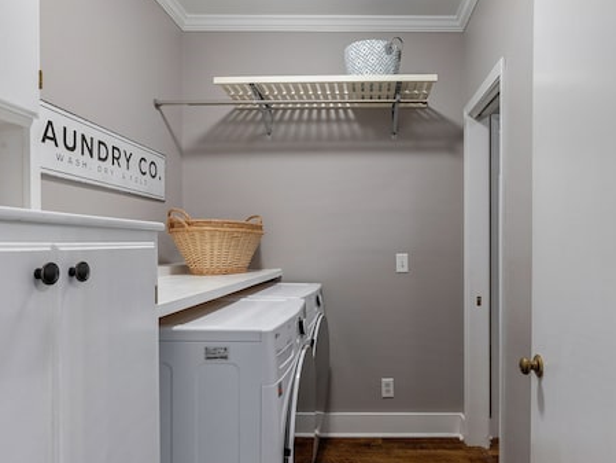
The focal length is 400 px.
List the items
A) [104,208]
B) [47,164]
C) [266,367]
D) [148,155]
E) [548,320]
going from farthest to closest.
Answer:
[148,155], [104,208], [47,164], [266,367], [548,320]

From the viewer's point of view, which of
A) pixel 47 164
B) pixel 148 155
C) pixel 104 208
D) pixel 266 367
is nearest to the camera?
pixel 266 367

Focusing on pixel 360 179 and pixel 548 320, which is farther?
pixel 360 179

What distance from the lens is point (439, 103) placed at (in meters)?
2.33

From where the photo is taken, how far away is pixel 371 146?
239 cm

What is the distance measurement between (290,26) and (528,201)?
1792 millimetres

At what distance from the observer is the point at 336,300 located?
7.91 ft

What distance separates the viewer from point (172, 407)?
3.64ft

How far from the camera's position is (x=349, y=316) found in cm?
240

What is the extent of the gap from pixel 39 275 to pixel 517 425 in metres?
1.55

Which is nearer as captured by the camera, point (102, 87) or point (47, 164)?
point (47, 164)

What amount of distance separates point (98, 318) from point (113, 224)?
0.60ft

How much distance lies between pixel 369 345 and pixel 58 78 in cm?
196

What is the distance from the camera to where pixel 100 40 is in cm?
182

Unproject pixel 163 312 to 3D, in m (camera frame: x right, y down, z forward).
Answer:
(-0.36, 0.21, 1.07)

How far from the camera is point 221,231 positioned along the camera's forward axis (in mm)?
1992

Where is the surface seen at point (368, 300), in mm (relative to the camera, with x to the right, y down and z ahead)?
(381, 422, 2393)

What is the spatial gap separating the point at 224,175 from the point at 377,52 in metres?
1.14

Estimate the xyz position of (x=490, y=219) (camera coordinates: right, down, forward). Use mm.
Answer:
(1076, -72, 2206)

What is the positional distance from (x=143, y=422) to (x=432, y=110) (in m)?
2.14

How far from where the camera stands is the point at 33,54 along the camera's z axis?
1.04 m

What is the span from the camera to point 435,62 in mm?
2345

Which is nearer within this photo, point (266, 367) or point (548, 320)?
point (548, 320)
